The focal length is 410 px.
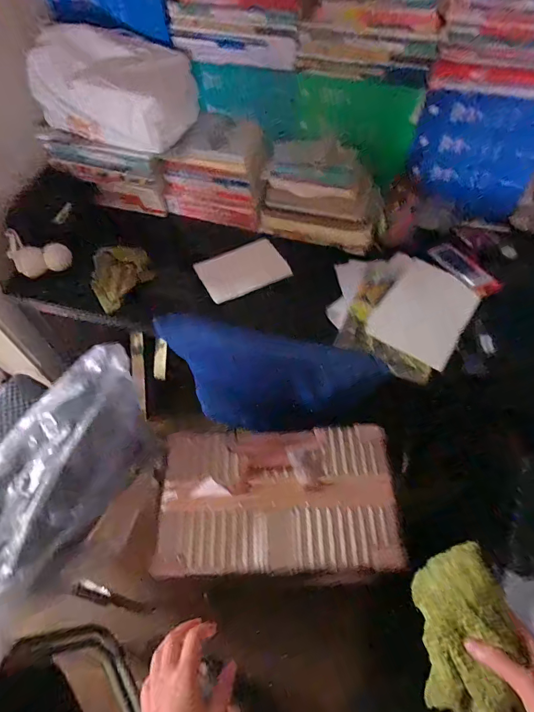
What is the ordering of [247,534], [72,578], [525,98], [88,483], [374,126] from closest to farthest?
[88,483] → [247,534] → [525,98] → [374,126] → [72,578]

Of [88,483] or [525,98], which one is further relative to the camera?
[525,98]

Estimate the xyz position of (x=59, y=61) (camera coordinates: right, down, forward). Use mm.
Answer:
(-441, -624, 877)

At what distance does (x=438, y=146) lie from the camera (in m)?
0.992

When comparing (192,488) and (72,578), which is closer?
(192,488)

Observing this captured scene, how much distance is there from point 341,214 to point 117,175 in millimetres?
593

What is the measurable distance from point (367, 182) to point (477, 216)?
0.322 meters

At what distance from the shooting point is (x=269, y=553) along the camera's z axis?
2.419 feet

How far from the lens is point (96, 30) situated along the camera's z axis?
3.019ft

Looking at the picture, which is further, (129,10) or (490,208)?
(490,208)

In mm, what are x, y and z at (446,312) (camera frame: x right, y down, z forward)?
(475, -114, 1095)

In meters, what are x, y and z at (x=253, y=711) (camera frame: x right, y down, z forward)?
(-0.035, 0.883, 1.029)

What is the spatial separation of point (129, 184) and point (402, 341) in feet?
2.804

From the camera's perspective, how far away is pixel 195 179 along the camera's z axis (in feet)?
3.569

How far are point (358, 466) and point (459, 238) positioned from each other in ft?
2.290

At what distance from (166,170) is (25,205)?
0.353 m

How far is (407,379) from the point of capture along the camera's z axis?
91.3 cm

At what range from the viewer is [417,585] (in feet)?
1.433

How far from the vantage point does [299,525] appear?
759 mm

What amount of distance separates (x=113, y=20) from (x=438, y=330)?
3.515 feet

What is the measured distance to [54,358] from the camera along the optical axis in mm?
1248

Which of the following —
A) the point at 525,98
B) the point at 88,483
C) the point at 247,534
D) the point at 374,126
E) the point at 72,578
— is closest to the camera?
the point at 88,483

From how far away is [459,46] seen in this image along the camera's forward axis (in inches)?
32.65
